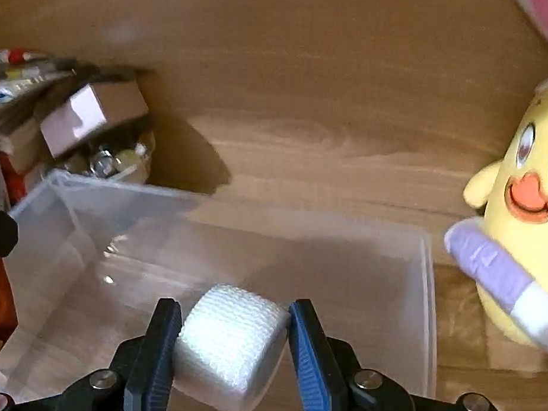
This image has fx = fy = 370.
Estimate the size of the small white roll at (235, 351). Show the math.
Physical size ≈ 3.1 cm
Opposite edges: (182, 326), (276, 370)
Size in pixels = sqrt((276 - 182)^2 + (370 - 326)^2) = 104 px
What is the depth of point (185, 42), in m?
0.284
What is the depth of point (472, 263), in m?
0.179
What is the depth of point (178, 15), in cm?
26.9
